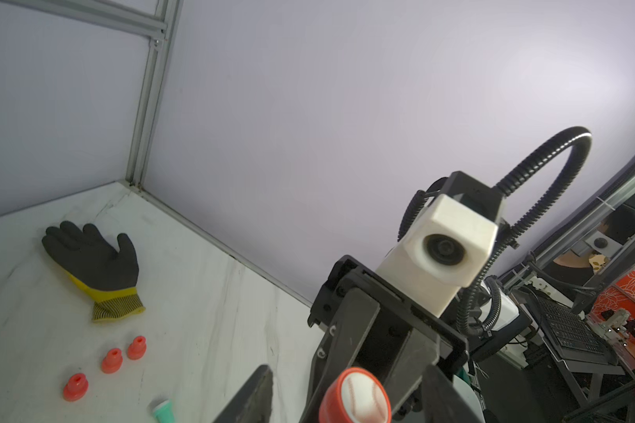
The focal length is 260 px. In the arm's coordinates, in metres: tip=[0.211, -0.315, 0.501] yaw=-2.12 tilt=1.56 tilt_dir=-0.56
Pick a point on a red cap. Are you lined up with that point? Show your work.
Red cap: at (355, 407)
Spot straight below the gripper: (327, 406)
Gap right in the picture ≈ 0.009 m
Gap up in the picture ≈ 0.000 m
Picture right, in the arm's axes = (cos(yaw), sin(yaw)) = (cos(-2.12), sin(-2.12)) = (-0.522, -0.853)
Picture up, in the arm's axes = (-sin(yaw), cos(yaw)) = (0.853, -0.522)
Move = gap right × picture right + gap up × picture up = 0.009 × (-0.522, -0.853) + 0.000 × (0.853, -0.522) = (-0.005, -0.008) m
Goal = tip + move = (0.211, -0.315) + (-0.005, -0.008) = (0.206, -0.323) m
Distance to move = √((-0.005)² + (-0.008)²) = 0.009 m
Lined up (within 0.02 m)? 0.009 < 0.02, so yes
